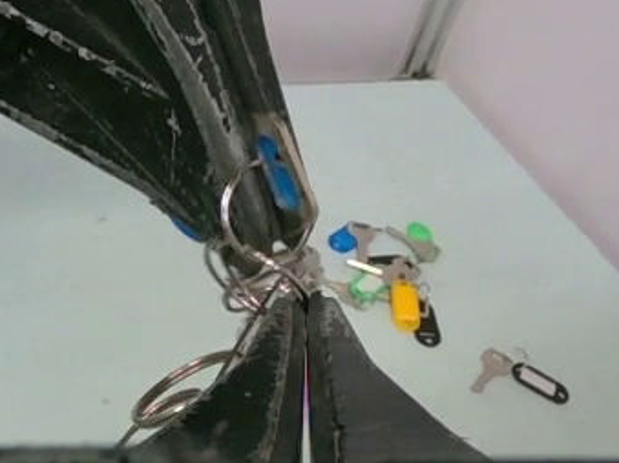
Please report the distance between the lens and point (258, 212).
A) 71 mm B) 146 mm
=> B
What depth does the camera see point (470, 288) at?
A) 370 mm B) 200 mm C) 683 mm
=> C
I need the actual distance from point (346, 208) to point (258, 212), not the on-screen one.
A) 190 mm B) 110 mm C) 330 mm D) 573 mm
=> D
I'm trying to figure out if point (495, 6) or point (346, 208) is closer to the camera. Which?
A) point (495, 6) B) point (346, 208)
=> B
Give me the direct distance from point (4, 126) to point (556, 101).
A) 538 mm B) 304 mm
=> A
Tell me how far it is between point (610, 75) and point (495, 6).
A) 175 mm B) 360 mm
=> A
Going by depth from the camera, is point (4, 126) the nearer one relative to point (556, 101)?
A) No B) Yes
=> B
